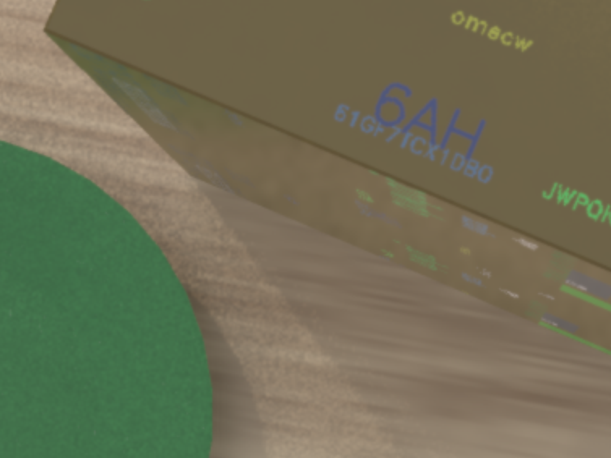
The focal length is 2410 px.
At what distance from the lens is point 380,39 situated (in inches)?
20.78

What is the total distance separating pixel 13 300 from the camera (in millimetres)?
819

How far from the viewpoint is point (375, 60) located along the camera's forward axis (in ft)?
1.731

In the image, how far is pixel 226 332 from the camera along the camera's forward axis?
0.817 m

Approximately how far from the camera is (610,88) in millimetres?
524

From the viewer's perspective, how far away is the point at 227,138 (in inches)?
23.80

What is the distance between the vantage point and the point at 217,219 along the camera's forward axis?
0.821 metres
